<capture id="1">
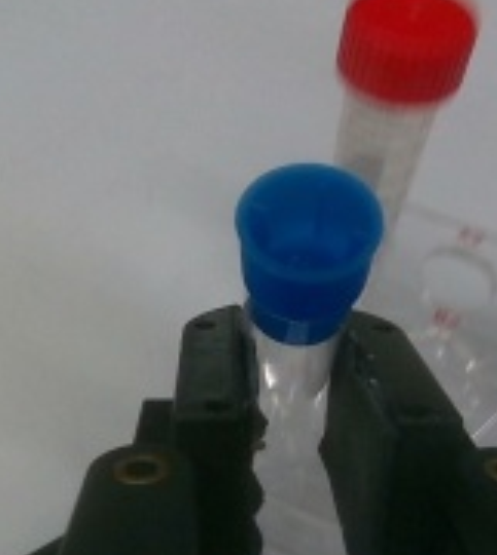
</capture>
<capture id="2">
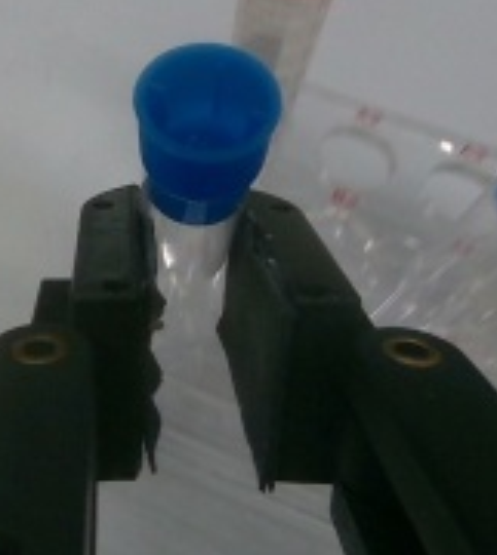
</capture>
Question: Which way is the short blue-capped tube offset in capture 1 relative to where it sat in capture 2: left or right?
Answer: right

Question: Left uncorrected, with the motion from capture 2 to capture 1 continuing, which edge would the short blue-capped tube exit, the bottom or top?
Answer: bottom

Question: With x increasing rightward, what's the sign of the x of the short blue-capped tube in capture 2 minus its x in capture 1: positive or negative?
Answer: negative

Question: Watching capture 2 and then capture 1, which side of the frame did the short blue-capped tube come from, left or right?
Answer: left

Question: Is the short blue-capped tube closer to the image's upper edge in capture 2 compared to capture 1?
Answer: yes

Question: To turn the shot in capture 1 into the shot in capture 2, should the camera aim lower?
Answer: yes

